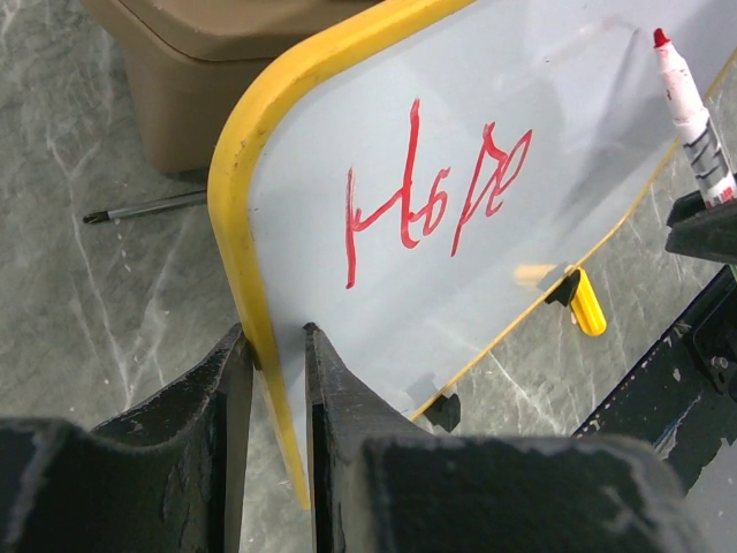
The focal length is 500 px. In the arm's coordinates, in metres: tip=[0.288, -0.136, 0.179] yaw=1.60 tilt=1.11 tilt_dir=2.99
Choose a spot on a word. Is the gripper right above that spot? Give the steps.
Word: pixel (433, 210)
Where the gripper would land: (281, 337)
Error right in the picture ≈ 0.039 m
Error up in the picture ≈ 0.038 m
Picture right, in the arm's axes = (cos(yaw), sin(yaw)) = (cos(1.60), sin(1.60)) = (-0.029, 1.000)
Picture up, in the arm's axes = (-sin(yaw), cos(yaw)) = (-1.000, -0.029)
Move = error right × picture right + error up × picture up = 0.039 × (-0.029, 1.000) + 0.038 × (-1.000, -0.029) = (-0.039, 0.038) m
Target = tip + move = (0.288, -0.136) + (-0.039, 0.038) = (0.249, -0.098) m
Length of the move = √((-0.039)² + 0.038²) = 0.054 m
Lined up (within 0.02 m)? 0.054 ≥ 0.02, so no
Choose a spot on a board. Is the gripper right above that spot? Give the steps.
Board: pixel (447, 141)
Where the gripper would land: (281, 337)
Error right in the picture ≈ 0.030 m
Error up in the picture ≈ 0.049 m
Picture right, in the arm's axes = (cos(yaw), sin(yaw)) = (cos(1.60), sin(1.60)) = (-0.029, 1.000)
Picture up, in the arm's axes = (-sin(yaw), cos(yaw)) = (-1.000, -0.029)
Move = error right × picture right + error up × picture up = 0.030 × (-0.029, 1.000) + 0.049 × (-1.000, -0.029) = (-0.050, 0.029) m
Target = tip + move = (0.288, -0.136) + (-0.050, 0.029) = (0.238, -0.107) m
Length of the move = √((-0.050)² + 0.029²) = 0.058 m
Lined up (within 0.02 m)? 0.058 ≥ 0.02, so no
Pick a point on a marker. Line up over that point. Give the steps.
Marker: pixel (691, 114)
Where the gripper would land: (281, 337)
Error right in the picture ≈ 0.134 m
Error up in the picture ≈ 0.079 m
Picture right, in the arm's axes = (cos(yaw), sin(yaw)) = (cos(1.60), sin(1.60)) = (-0.029, 1.000)
Picture up, in the arm's axes = (-sin(yaw), cos(yaw)) = (-1.000, -0.029)
Move = error right × picture right + error up × picture up = 0.134 × (-0.029, 1.000) + 0.079 × (-1.000, -0.029) = (-0.083, 0.132) m
Target = tip + move = (0.288, -0.136) + (-0.083, 0.132) = (0.205, -0.004) m
Length of the move = √((-0.083)² + 0.132²) = 0.156 m
Lined up already (within 0.02 m)? 0.156 ≥ 0.02, so no
